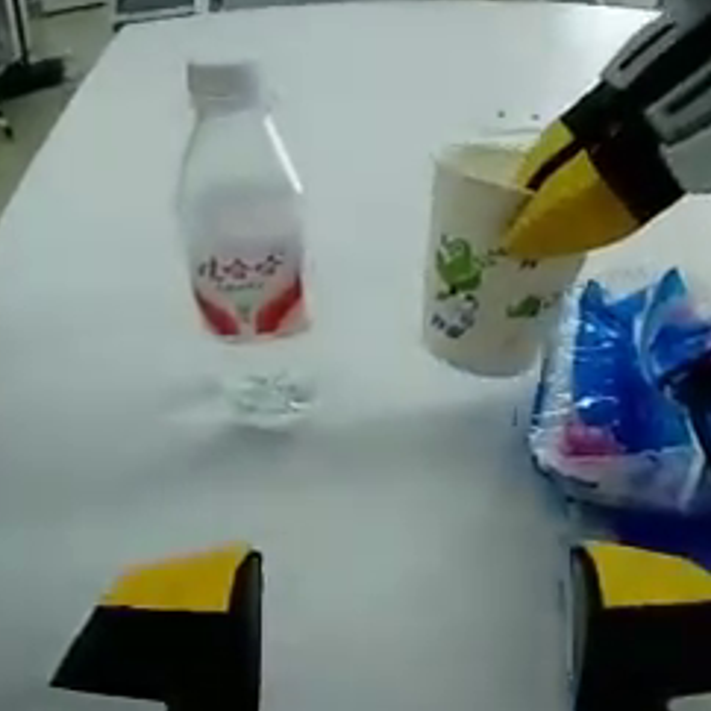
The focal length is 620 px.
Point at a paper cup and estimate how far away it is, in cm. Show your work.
Position in the image: (495, 301)
Opposite edges: (495, 375), (511, 146)
Span in pixels = √((511 − 495)² + (375 − 146)²) = 230 px
Physical span ≈ 9.3 cm
Depth = focal length × physical span ÷ span in pixels = 620 × 9.3 ÷ 230 = 25.1 cm
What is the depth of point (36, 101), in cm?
279.3
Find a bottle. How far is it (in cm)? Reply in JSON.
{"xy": [239, 192], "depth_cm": 21.8}
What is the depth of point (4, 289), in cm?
36.5
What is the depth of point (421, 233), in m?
0.437
